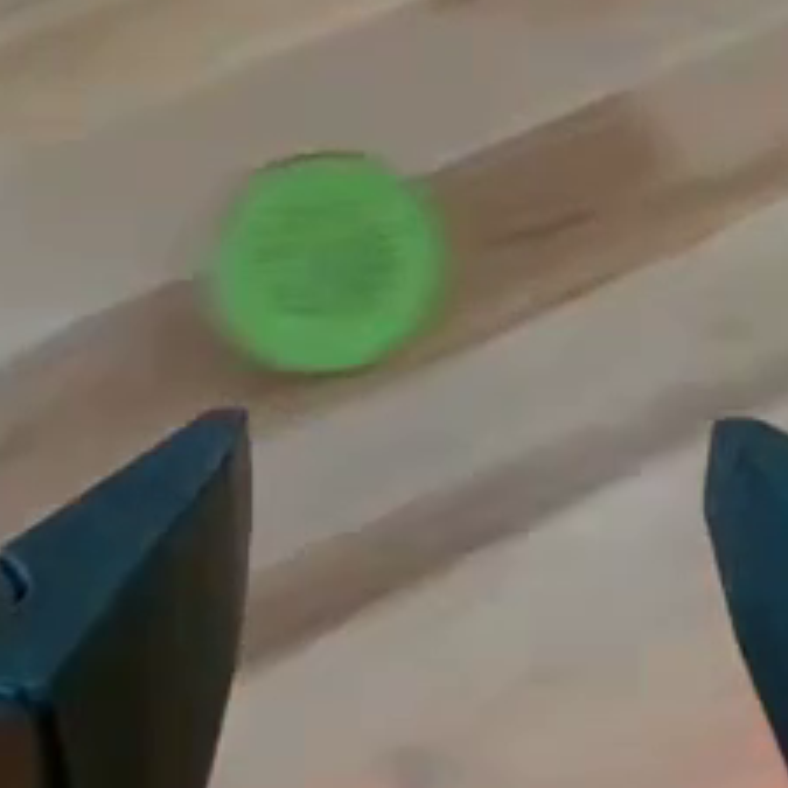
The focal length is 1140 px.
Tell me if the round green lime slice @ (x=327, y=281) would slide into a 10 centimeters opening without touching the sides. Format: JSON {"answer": true}
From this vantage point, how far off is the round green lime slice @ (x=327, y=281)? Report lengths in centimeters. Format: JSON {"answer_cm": 23.8}
